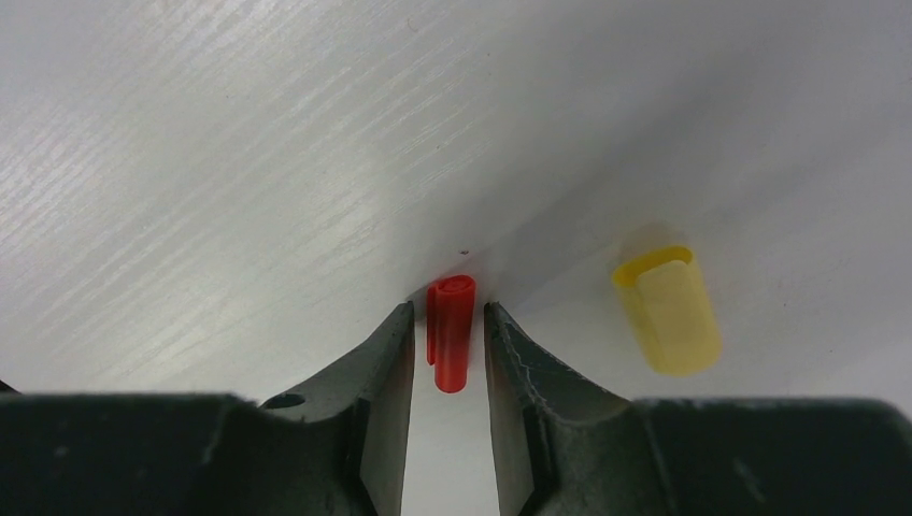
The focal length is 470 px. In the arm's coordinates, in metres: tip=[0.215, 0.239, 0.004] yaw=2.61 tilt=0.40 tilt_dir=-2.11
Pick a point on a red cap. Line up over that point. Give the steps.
Red cap: pixel (449, 334)
Going straight down, the gripper lands at: (448, 311)
Gap right in the picture: about 0.000 m
Gap up in the picture: about -0.004 m
Picture right, in the arm's axes = (cos(yaw), sin(yaw)) = (cos(2.61), sin(2.61)) = (-0.862, 0.507)
Picture up, in the arm's axes = (-sin(yaw), cos(yaw)) = (-0.507, -0.862)
Move = gap right * picture right + gap up * picture up = 0.000 * (-0.862, 0.507) + (-0.004) * (-0.507, -0.862) = (0.002, 0.003) m
Target = tip + move = (0.215, 0.239) + (0.002, 0.003) = (0.217, 0.242) m
Distance to move = sqrt(0.002^2 + 0.003^2) = 0.004 m
Lined up already (within 0.02 m)? 0.004 < 0.02, so yes
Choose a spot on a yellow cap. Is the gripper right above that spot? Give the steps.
Yellow cap: pixel (668, 313)
Going straight down, the gripper lands at: (448, 311)
Gap right in the picture: about 0.062 m
Gap up in the picture: about 0.011 m
Picture right, in the arm's axes = (cos(yaw), sin(yaw)) = (cos(2.61), sin(2.61)) = (-0.862, 0.507)
Picture up, in the arm's axes = (-sin(yaw), cos(yaw)) = (-0.507, -0.862)
Move = gap right * picture right + gap up * picture up = 0.062 * (-0.862, 0.507) + 0.011 * (-0.507, -0.862) = (-0.059, 0.022) m
Target = tip + move = (0.215, 0.239) + (-0.059, 0.022) = (0.156, 0.261) m
Distance to move = sqrt((-0.059)^2 + 0.022^2) = 0.063 m
Lined up (within 0.02 m)? 0.063 >= 0.02, so no
